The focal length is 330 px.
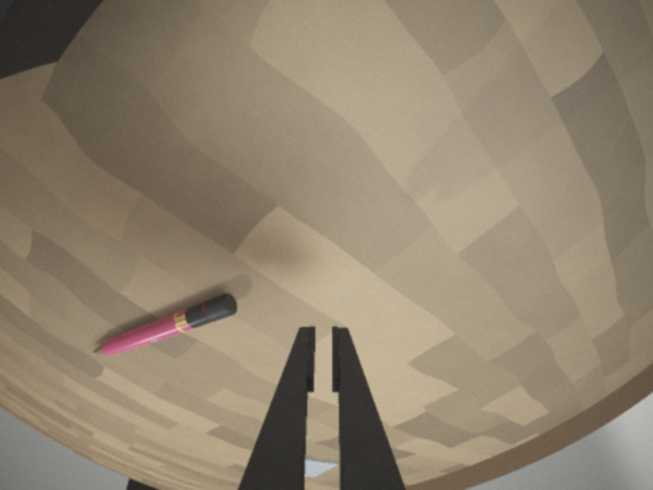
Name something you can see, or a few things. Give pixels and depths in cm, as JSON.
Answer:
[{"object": "marker", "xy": [172, 325], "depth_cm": 15.5}]

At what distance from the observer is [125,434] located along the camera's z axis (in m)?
0.306

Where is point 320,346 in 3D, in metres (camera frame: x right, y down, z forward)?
(-0.003, 0.057, 0.179)

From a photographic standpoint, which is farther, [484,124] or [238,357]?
[238,357]

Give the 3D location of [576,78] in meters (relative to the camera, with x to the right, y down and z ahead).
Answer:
(0.098, -0.065, 0.091)

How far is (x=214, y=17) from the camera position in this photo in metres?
0.085

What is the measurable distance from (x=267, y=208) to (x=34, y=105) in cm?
11.8

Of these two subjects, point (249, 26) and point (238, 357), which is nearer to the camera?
point (249, 26)

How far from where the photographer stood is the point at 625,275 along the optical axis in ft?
0.503

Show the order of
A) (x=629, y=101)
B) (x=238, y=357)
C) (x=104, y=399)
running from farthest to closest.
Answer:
1. (x=104, y=399)
2. (x=238, y=357)
3. (x=629, y=101)

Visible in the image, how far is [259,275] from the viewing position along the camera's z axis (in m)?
0.148

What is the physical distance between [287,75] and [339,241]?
0.069 metres

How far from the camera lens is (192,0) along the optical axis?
0.264 ft

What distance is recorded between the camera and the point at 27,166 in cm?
11.0

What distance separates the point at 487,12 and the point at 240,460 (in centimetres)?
43.7

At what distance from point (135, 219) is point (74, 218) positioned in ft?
0.127

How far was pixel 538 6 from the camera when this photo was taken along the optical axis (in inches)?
3.05

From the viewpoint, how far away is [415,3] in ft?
0.271
